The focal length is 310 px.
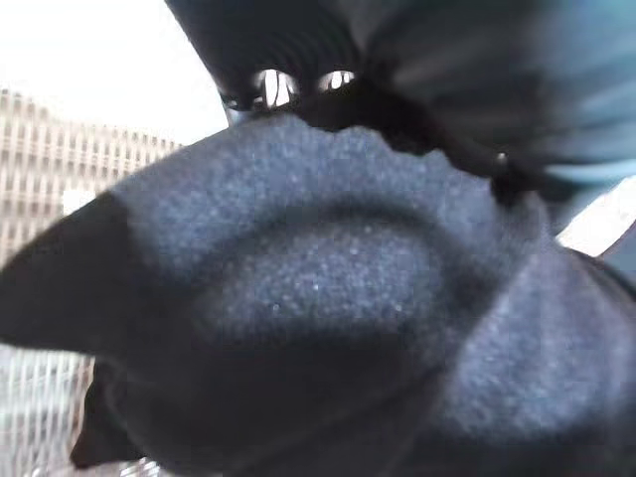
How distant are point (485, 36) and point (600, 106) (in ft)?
0.075

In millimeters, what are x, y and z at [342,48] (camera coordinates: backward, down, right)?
(-62, -41, 3)

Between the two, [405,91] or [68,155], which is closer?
[405,91]

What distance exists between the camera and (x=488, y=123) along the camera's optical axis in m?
0.059

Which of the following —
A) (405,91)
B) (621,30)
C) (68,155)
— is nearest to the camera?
(621,30)

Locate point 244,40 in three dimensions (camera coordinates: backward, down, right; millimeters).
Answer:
(-62, -42, -16)

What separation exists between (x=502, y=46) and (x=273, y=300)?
5.6cm

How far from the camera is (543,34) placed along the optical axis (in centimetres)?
4.9

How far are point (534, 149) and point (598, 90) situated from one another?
0.039ft

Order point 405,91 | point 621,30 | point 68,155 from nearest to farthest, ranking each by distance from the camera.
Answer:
point 621,30 < point 405,91 < point 68,155

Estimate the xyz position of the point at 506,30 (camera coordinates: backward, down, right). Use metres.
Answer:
(-0.048, -0.034, 0.028)

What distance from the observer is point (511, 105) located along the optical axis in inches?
2.20

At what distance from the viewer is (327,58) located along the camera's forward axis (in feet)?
0.208

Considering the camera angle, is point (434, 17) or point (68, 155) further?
point (68, 155)

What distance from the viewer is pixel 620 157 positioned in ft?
0.181

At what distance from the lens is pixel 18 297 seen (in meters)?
0.052

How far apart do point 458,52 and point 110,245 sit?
0.068m

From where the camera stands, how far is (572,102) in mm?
52

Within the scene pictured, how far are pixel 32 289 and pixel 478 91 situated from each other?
0.085m

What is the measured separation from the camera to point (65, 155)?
184 mm

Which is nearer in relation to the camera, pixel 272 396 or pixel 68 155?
pixel 272 396

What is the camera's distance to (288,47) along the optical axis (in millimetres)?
62
